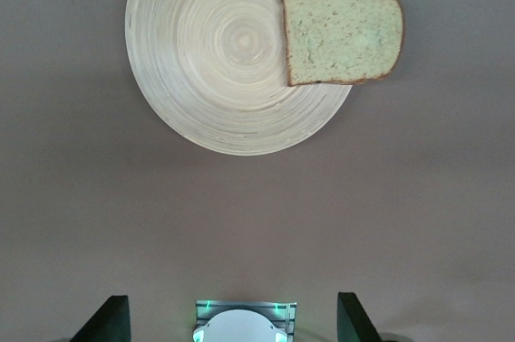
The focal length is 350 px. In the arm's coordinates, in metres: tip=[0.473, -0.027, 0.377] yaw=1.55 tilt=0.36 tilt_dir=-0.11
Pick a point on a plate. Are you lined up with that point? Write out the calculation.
Plate: pixel (205, 37)
Where the gripper would land: (257, 99)
Gap right in the image ≈ -0.068 m
Gap up in the image ≈ 0.085 m
Image right, in the arm's axes = (cos(yaw), sin(yaw)) = (cos(1.55), sin(1.55)) = (0.021, 1.000)
Image up, in the arm's axes = (-sin(yaw), cos(yaw)) = (-1.000, 0.021)
Move = gap right * image right + gap up * image up = -0.068 * (0.021, 1.000) + 0.085 * (-1.000, 0.021) = (-0.086, -0.066) m
Target = tip + move = (0.473, -0.027) + (-0.086, -0.066) = (0.387, -0.093) m
Length of the move = sqrt((-0.086)^2 + (-0.066)^2) = 0.108 m
Lined up (within 0.02 m)? 0.108 >= 0.02, so no
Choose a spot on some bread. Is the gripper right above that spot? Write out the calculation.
Bread: pixel (344, 33)
Where the gripper would land: (257, 99)
Gap right in the image ≈ 0.108 m
Gap up in the image ≈ 0.090 m
Image right, in the arm's axes = (cos(yaw), sin(yaw)) = (cos(1.55), sin(1.55)) = (0.021, 1.000)
Image up, in the arm's axes = (-sin(yaw), cos(yaw)) = (-1.000, 0.021)
Move = gap right * image right + gap up * image up = 0.108 * (0.021, 1.000) + 0.090 * (-1.000, 0.021) = (-0.088, 0.110) m
Target = tip + move = (0.473, -0.027) + (-0.088, 0.110) = (0.385, 0.083) m
Length of the move = sqrt((-0.088)^2 + 0.110^2) = 0.141 m
Lined up (within 0.02 m)? 0.141 >= 0.02, so no
